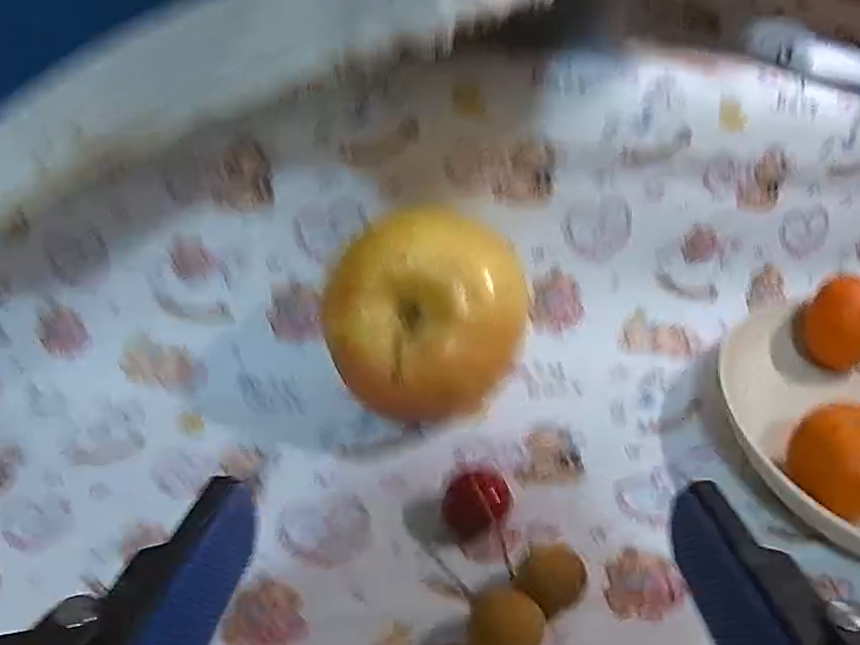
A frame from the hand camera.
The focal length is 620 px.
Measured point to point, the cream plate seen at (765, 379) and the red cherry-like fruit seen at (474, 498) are 7 inches apart.
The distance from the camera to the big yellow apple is 10 inches.
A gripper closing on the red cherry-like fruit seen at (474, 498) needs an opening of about 1 inch.
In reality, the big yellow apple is 3 inches wide.
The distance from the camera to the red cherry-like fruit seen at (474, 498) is 8 inches.
